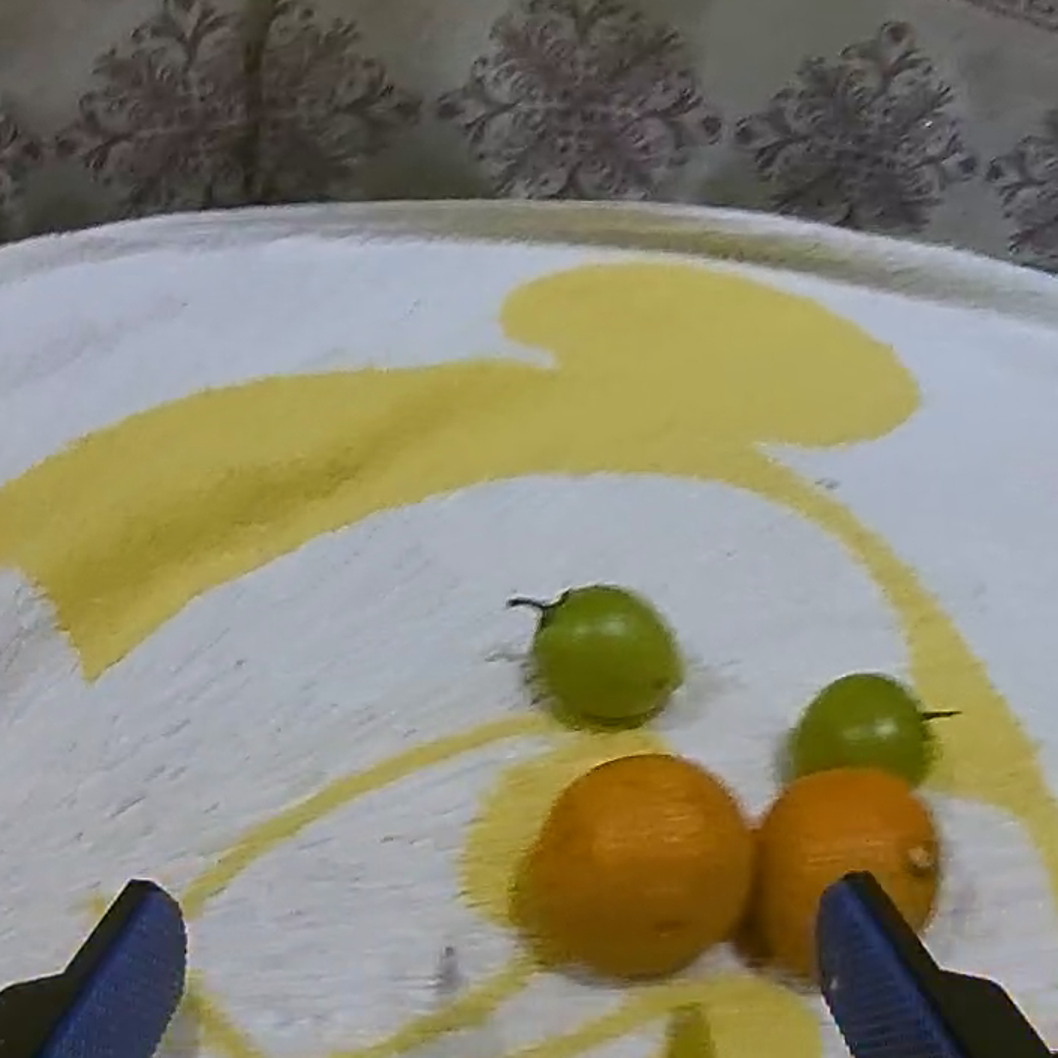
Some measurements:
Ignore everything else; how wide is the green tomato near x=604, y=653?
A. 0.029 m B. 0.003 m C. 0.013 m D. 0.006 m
A
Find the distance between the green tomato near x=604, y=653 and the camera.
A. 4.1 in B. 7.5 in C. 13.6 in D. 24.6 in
B
